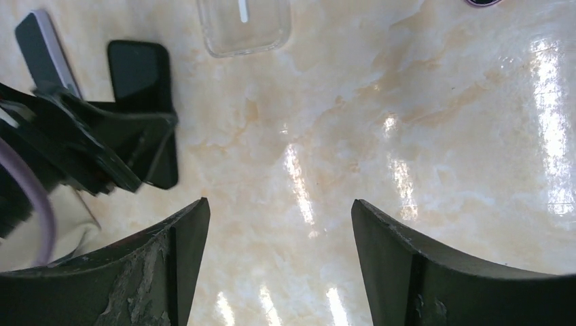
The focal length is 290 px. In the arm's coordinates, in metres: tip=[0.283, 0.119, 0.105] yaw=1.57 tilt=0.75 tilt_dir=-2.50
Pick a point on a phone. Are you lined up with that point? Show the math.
Phone: pixel (41, 49)
Going straight down, the gripper lands at: (340, 161)
Gap right in the image ≈ -0.370 m
Gap up in the image ≈ 0.091 m
Image right, in the arm's axes = (cos(yaw), sin(yaw)) = (cos(1.57), sin(1.57)) = (0.001, 1.000)
Image up, in the arm's axes = (-sin(yaw), cos(yaw)) = (-1.000, 0.001)
Move = gap right × image right + gap up × image up = -0.370 × (0.001, 1.000) + 0.091 × (-1.000, 0.001) = (-0.091, -0.370) m
New position = tip + move = (0.283, 0.119) + (-0.091, -0.370) = (0.192, -0.251) m
Distance to move = √((-0.091)² + (-0.370)²) = 0.381 m
Lined up (within 0.02 m)? 0.381 ≥ 0.02, so no
